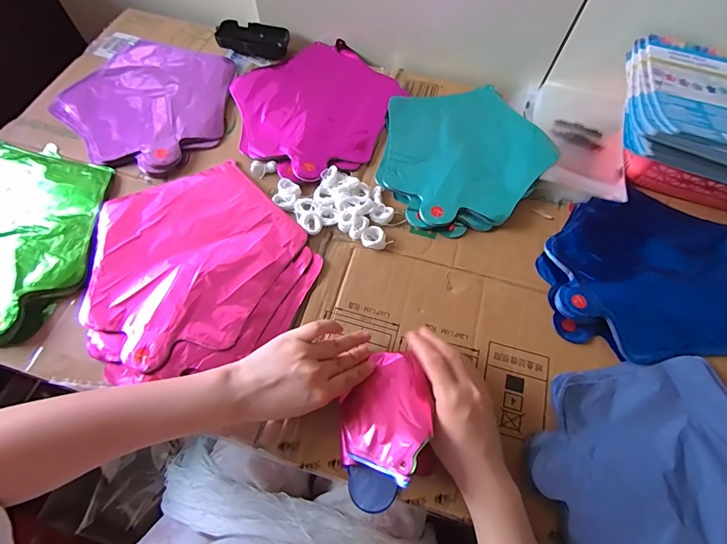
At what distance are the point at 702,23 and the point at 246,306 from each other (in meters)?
0.72

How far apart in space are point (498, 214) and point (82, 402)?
1.499ft

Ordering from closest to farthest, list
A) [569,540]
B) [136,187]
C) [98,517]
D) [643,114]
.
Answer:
[569,540], [643,114], [136,187], [98,517]

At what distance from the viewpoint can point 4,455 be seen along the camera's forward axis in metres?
0.27

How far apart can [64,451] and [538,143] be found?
0.61 meters

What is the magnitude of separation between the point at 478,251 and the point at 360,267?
146mm

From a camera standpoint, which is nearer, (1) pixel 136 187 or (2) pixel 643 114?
(2) pixel 643 114

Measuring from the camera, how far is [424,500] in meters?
0.35

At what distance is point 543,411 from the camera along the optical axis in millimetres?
388

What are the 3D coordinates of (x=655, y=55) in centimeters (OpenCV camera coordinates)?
(36.4, -26.9, 47.4)

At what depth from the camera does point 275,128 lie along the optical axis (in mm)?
528

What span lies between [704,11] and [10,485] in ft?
3.00

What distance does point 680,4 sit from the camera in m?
0.53

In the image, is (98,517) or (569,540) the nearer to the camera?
(569,540)

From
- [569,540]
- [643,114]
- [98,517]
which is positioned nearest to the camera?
[569,540]

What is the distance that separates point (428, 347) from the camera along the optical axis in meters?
0.36

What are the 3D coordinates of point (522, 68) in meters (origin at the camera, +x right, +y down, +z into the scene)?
(0.248, -0.317, 0.593)

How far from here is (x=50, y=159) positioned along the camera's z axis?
1.612ft

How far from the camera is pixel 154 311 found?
404mm

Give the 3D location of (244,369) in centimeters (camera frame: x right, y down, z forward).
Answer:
(-10.8, 8.8, 34.4)

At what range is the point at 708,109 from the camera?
43.6 cm

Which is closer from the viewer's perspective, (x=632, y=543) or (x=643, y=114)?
(x=632, y=543)

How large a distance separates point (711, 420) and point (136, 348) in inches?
22.97
